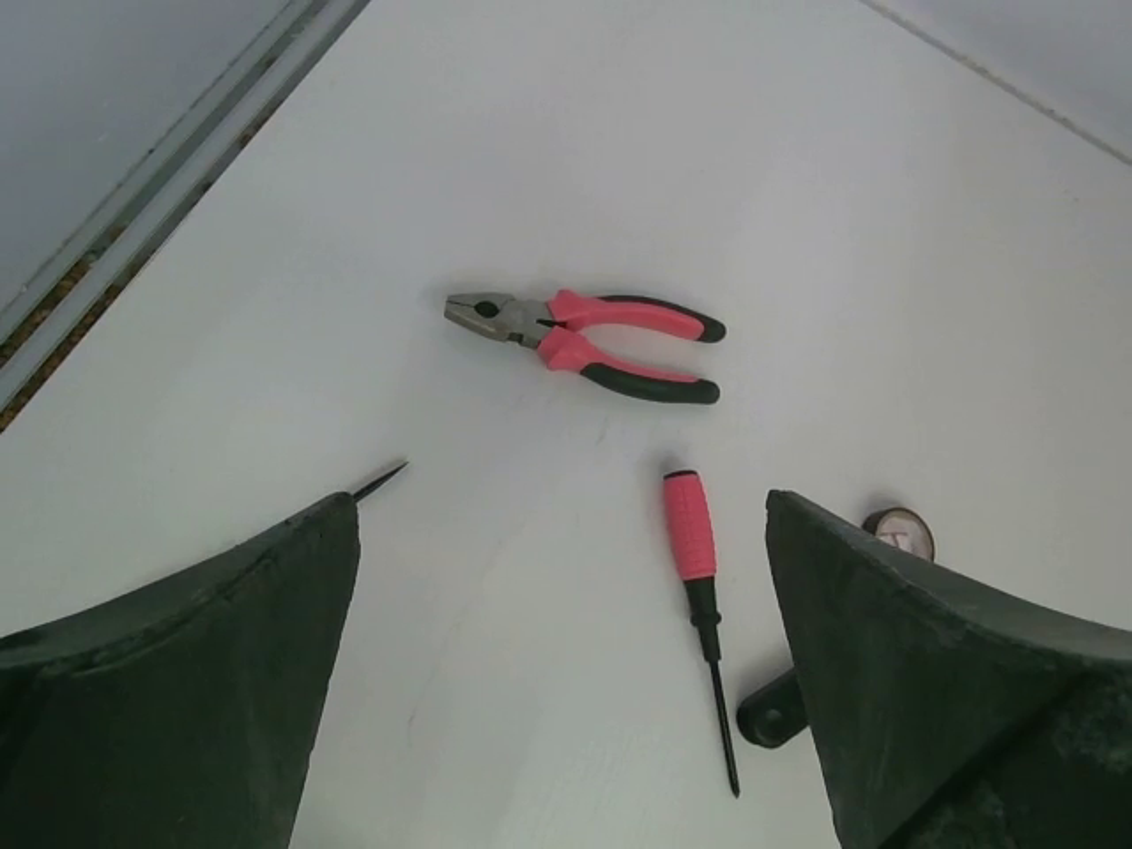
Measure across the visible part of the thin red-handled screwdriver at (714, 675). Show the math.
Physical size ≈ 16.2 cm
Opposite edges: (680, 471), (734, 795)
Size in pixels = sqrt((734 - 680)^2 + (795 - 471)^2) = 328 px
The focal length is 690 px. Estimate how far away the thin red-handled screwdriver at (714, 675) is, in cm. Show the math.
Depth = focal length * physical size / size in pixels = 690 * 16.2 / 328 = 34.1 cm
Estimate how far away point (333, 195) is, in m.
0.379
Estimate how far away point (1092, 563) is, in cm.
43.2
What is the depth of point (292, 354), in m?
0.348
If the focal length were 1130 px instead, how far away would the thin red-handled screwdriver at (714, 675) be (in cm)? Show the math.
Depth = focal length * physical size / size in pixels = 1130 * 16.2 / 328 = 55.8 cm
